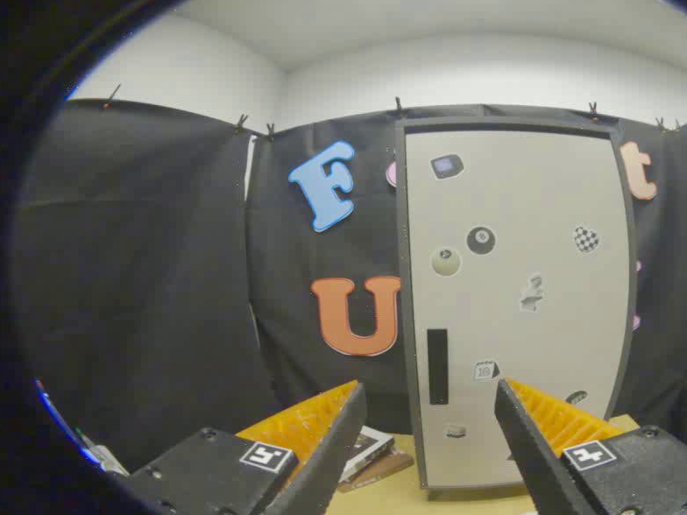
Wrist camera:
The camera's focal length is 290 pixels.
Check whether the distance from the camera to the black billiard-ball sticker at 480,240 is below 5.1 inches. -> No.
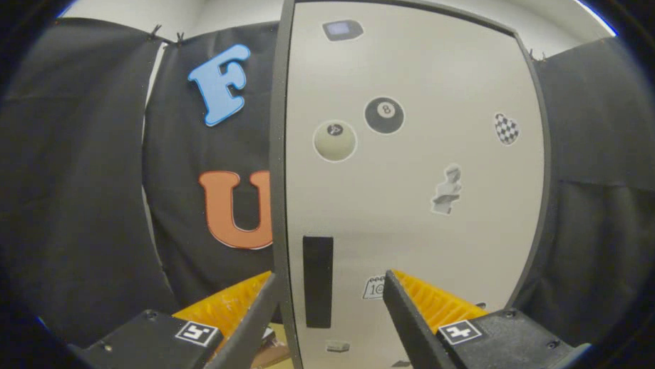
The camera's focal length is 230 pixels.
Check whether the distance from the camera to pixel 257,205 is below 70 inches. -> Yes.
